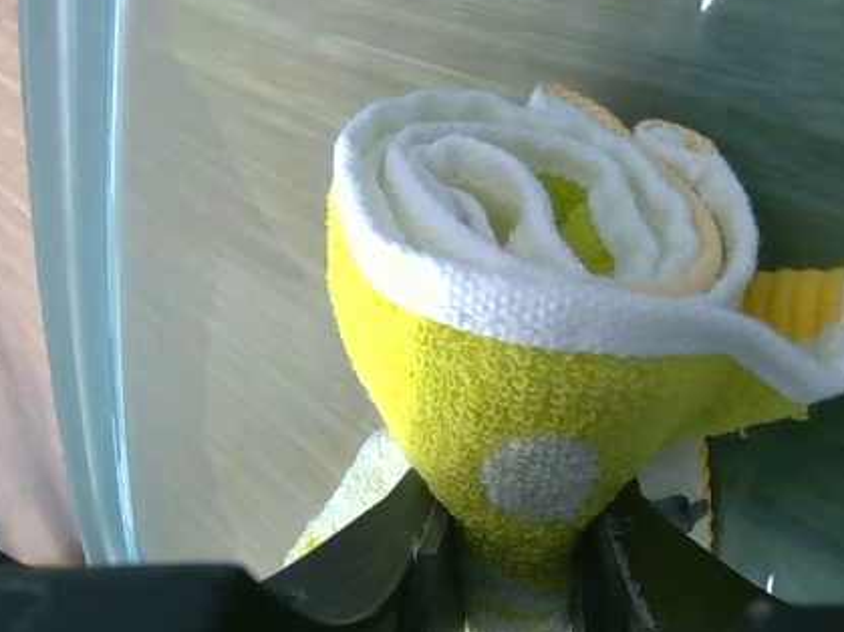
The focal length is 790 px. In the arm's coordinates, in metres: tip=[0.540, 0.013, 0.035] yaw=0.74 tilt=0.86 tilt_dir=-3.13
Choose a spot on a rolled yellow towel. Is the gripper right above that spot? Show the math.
Rolled yellow towel: at (544, 325)
Spot straight below the gripper: (591, 413)
Error right in the picture ≈ 0.039 m (measured parallel to the ground, though from here the point appears left of the landing spot)
Error up in the picture ≈ 0.043 m
Picture right, in the arm's axes = (cos(yaw), sin(yaw)) = (cos(0.74), sin(0.74)) = (0.738, 0.674)
Picture up, in the arm's axes = (-sin(yaw), cos(yaw)) = (-0.674, 0.738)
Move = error right * picture right + error up * picture up = 0.039 * (0.738, 0.674) + 0.043 * (-0.674, 0.738) = (0.000, 0.058) m
Goal = tip + move = (0.540, 0.013) + (0.000, 0.058) = (0.540, 0.071) m
Length of the move = sqrt(0.000^2 + 0.058^2) = 0.058 m
Lined up (within 0.02 m)? 0.058 >= 0.02, so no
